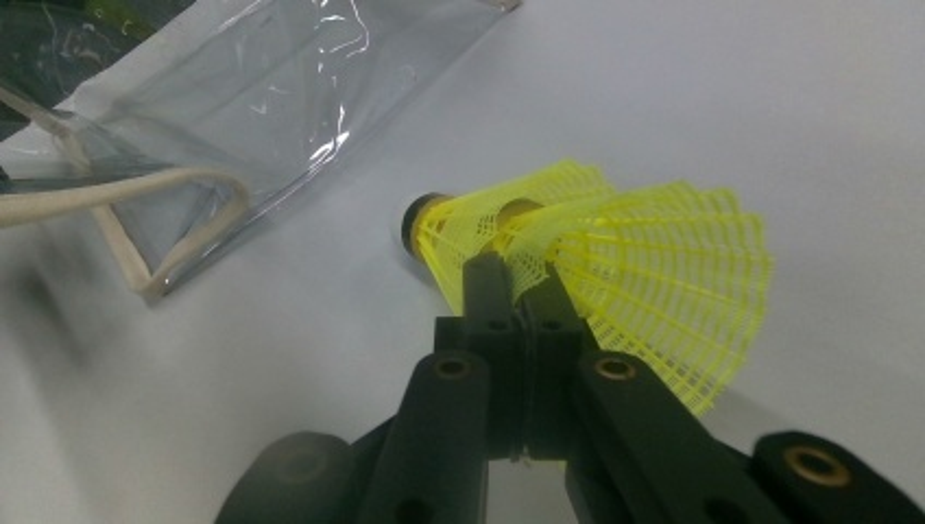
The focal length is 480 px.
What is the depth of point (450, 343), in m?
0.088
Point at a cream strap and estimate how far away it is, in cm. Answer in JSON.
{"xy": [29, 206], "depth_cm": 14.5}
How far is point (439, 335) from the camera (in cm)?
9.0
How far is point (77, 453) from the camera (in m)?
0.193
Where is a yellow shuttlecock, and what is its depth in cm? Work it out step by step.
Position in the image: (657, 254)
Opposite edges: (461, 197), (759, 321)
Size in pixels = sqrt((759 - 461)^2 + (321 - 197)^2) = 323 px
Actual size: about 9.4 cm
Depth = focal length * actual size / size in pixels = 480 * 9.4 / 323 = 14.0 cm
